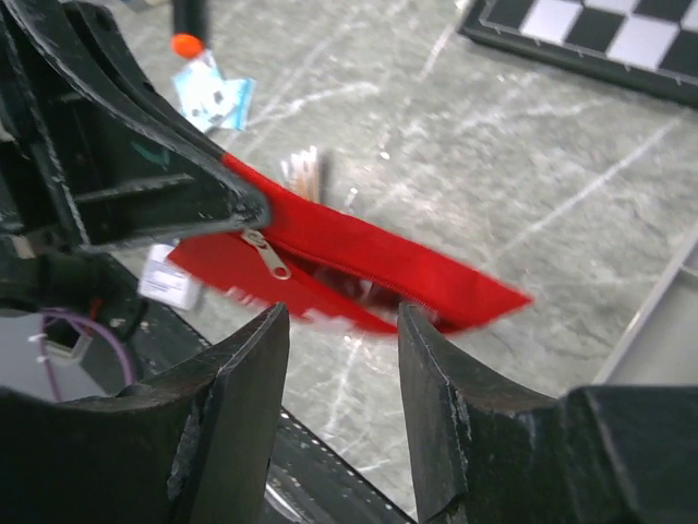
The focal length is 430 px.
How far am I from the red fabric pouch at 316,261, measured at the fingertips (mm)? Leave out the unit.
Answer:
51
